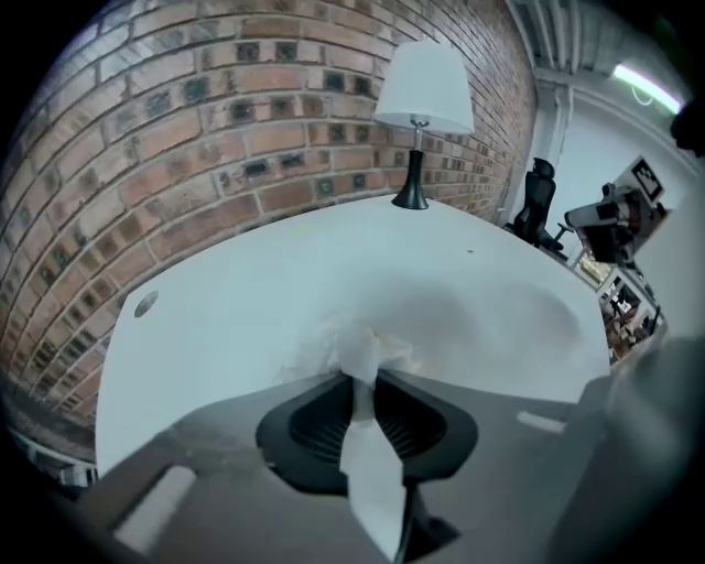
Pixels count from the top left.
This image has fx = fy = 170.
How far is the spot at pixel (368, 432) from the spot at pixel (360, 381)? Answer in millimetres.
51 mm
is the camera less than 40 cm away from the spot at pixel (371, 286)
Yep
